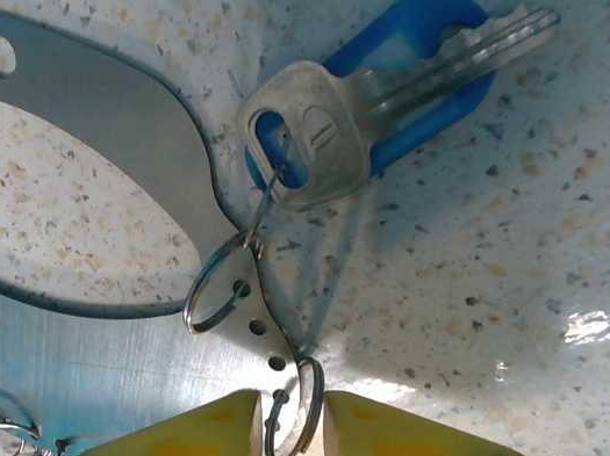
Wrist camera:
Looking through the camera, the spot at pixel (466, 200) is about 8.4 centimeters away.
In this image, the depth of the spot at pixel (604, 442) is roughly 9.0 centimeters.
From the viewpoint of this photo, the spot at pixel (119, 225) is 10.6 centimeters away.
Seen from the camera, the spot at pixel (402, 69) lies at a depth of 7.7 centimeters.
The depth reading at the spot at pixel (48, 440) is 13.6 centimeters.
